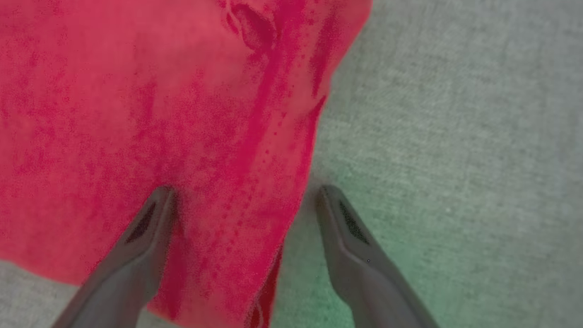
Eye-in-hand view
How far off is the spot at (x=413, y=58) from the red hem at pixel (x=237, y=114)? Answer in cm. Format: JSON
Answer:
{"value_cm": 5.6}
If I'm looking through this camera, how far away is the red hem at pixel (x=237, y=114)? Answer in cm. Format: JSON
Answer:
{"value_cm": 9.6}
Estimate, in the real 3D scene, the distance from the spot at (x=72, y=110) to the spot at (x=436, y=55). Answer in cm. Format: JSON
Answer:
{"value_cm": 10.9}
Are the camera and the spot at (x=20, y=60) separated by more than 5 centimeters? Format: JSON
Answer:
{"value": true}
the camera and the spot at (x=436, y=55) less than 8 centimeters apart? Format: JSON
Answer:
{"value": false}
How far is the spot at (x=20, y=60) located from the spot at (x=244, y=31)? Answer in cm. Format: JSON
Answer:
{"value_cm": 6.7}
